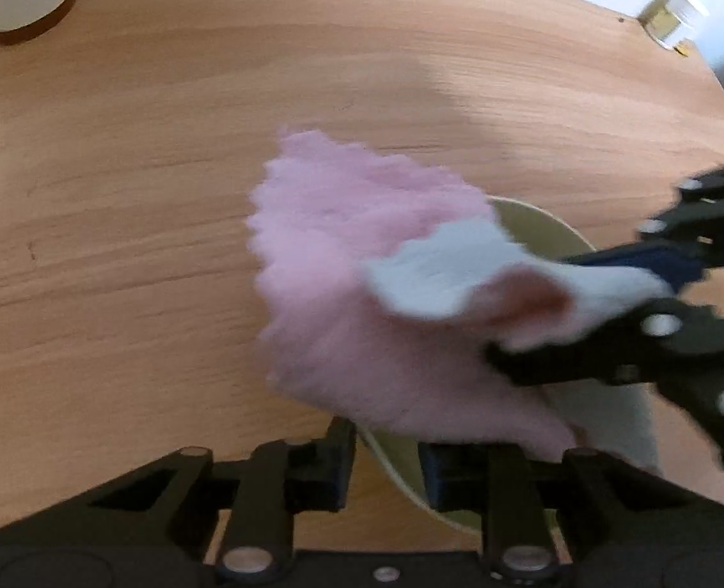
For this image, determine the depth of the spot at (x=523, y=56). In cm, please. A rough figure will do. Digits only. 31
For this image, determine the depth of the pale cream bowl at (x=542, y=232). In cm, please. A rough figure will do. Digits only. 16
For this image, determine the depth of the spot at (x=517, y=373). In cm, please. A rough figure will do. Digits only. 11
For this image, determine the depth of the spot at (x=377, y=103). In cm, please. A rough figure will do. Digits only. 25
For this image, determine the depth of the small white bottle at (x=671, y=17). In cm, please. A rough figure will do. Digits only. 36
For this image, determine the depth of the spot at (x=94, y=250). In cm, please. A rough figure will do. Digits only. 19
